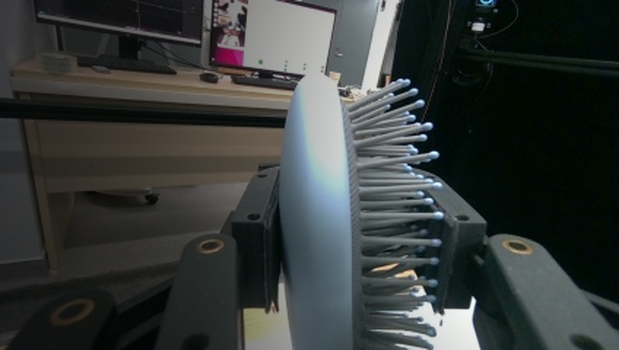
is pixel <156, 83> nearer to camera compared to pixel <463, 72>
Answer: Yes.
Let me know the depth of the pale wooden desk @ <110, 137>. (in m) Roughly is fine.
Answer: 1.12 m.
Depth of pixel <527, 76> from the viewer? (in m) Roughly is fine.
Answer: 1.12 m.
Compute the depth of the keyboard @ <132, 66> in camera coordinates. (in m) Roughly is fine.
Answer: 1.26 m.
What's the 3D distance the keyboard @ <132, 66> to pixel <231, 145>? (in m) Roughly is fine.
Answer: 0.50 m.
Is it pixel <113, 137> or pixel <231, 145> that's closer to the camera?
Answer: Pixel <113, 137>.
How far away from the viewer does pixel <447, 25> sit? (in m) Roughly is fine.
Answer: 1.19 m.
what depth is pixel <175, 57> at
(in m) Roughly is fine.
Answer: 1.54 m.
